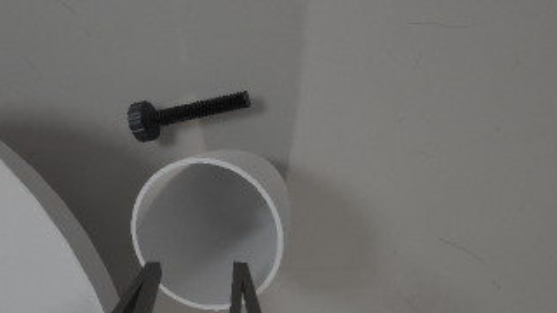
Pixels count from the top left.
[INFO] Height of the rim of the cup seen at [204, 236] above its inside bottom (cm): 6 centimetres
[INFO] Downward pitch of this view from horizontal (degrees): 78 deg
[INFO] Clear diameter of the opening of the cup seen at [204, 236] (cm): 5 centimetres
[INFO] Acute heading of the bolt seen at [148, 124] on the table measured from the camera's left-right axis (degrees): 11 deg
